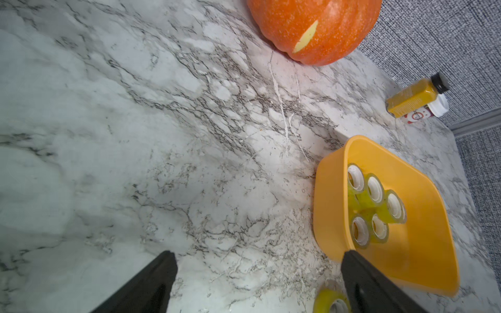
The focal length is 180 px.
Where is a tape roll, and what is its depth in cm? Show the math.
Location: (371, 198)
Endpoints: (364, 180), (376, 206)
Size in the image = sqrt((376 - 364)**2 + (206 - 180)**2) = 29 px
Actual size ~ 3.9 cm
Distance = focal length * actual size / size in the image = 180 * 3.9 / 29 = 24.2 cm
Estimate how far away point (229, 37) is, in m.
0.260
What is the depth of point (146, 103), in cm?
18.2
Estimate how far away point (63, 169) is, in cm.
14.0
